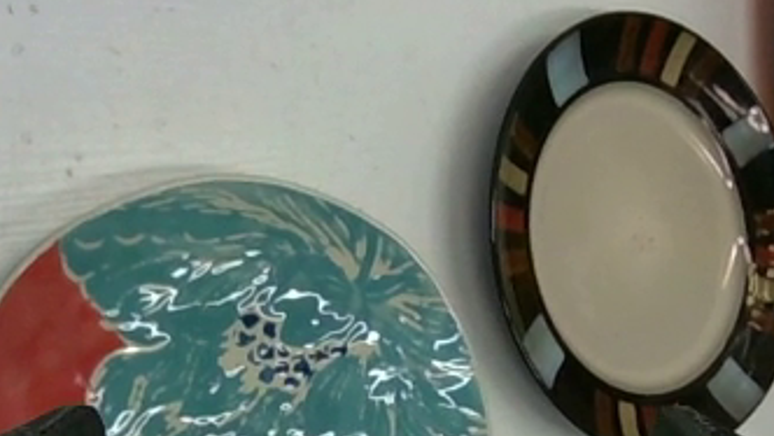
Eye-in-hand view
If the arm reached for the image centre instead of the black-rimmed plate near (644, 206), which way would it be off from the black-rimmed plate near (644, 206), left or right?
Answer:
Left
If this photo were placed immediately to the right of another photo, would the black-rimmed plate near (644, 206) be closer to the join than to this photo's outer edge?
Answer:
No
